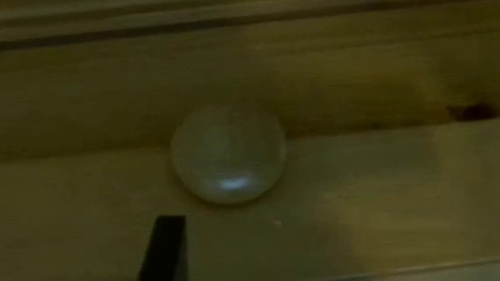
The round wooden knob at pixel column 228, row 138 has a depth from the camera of 245 mm.
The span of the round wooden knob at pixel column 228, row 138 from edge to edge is 43 mm.
